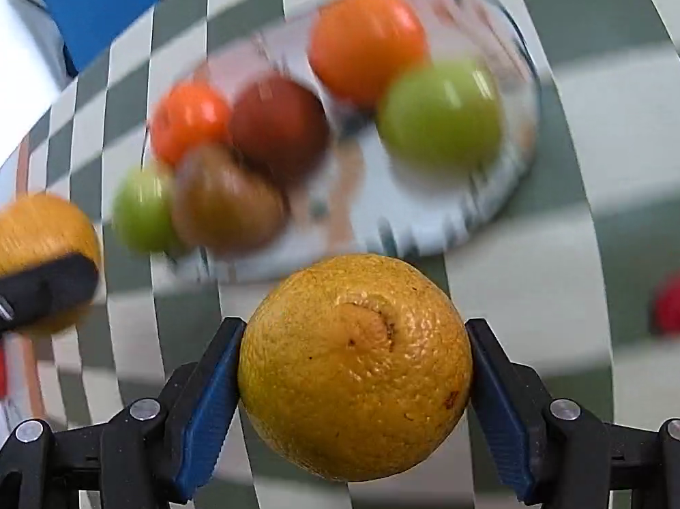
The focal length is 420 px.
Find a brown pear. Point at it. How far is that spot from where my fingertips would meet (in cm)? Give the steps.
Where the fingertips would meet: at (356, 333), depth ≈ 12.9 cm
Brown pear: at (225, 208), depth ≈ 20.8 cm
Ahead = object depth - fingertip depth = 20.8 - 12.9 = 7.9 cm
Right of the fingertips ≈ -6.6 cm
Down from the fingertips ≈ -4.2 cm
Straight-line distance = sqrt(ahead^2 + right^2 + down^2) = sqrt(7.9^2 + (-6.6)^2 + (-4.2)^2) = 11.1 cm
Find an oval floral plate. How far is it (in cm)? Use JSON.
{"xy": [365, 202], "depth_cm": 23.1}
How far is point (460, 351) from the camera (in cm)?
9.2
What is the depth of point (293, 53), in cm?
26.0
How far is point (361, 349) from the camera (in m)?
0.084
